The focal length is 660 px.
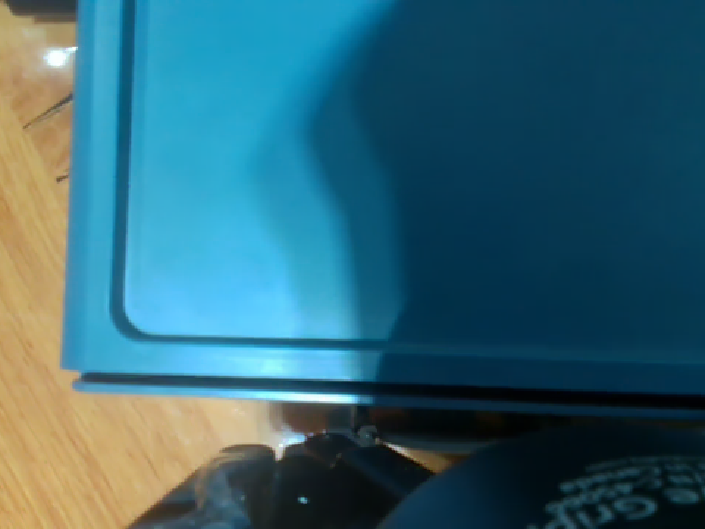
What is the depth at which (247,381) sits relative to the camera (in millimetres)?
164

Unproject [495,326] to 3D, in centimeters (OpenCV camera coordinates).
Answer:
(3.5, 1.5, 16.5)

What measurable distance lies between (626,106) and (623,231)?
0.103 feet

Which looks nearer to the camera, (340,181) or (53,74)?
(340,181)

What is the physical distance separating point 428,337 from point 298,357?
0.106ft

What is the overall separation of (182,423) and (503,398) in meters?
0.12

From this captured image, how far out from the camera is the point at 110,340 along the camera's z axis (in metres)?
0.16

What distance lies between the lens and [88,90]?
6.70 inches

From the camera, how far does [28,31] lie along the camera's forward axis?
0.820ft

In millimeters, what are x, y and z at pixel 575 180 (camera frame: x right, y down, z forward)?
(55, -21, 168)

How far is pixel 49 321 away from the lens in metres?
0.24

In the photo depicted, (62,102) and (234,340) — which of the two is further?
(62,102)

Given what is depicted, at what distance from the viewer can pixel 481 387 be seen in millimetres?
166

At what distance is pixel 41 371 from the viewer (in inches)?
9.50

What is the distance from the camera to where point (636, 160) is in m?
0.17

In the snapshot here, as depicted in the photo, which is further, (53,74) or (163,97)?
(53,74)

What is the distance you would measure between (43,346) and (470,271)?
16.5 centimetres

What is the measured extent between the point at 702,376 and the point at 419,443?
3.92 inches

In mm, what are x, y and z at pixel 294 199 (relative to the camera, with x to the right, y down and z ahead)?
(-15, -17, 170)

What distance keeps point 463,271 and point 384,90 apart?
51 millimetres

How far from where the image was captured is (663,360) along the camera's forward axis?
163mm
